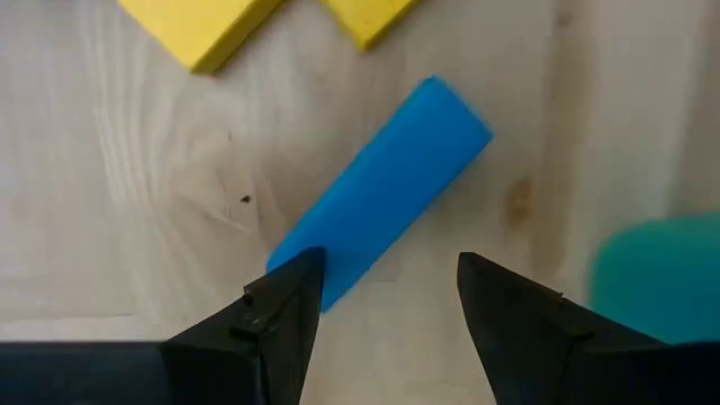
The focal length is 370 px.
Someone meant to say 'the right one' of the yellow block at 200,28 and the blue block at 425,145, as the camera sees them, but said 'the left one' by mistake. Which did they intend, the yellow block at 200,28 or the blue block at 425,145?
The blue block.
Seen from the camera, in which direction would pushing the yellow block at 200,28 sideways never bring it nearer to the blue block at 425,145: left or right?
Left.
